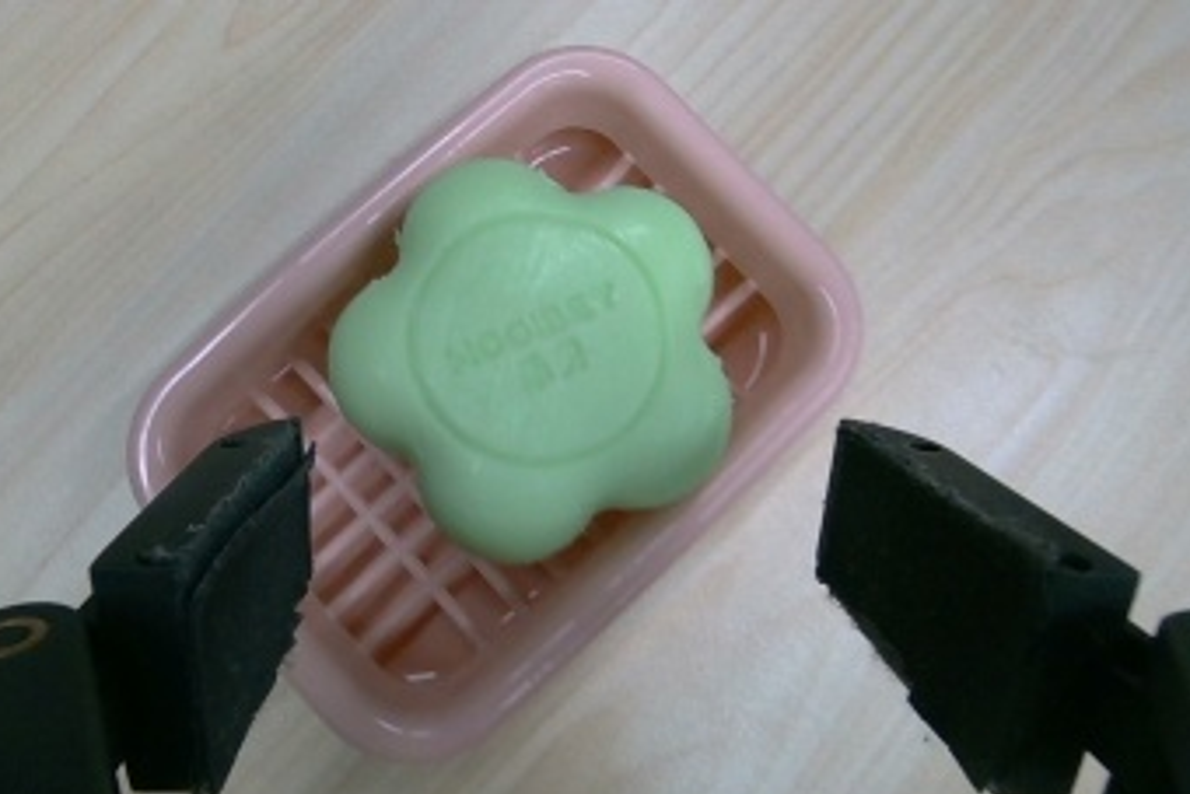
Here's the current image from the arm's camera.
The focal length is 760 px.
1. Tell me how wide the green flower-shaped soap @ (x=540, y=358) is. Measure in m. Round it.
Somewhere near 0.06 meters.
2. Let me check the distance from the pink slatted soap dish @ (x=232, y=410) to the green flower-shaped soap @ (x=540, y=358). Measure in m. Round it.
Best guess: 0.06 meters.
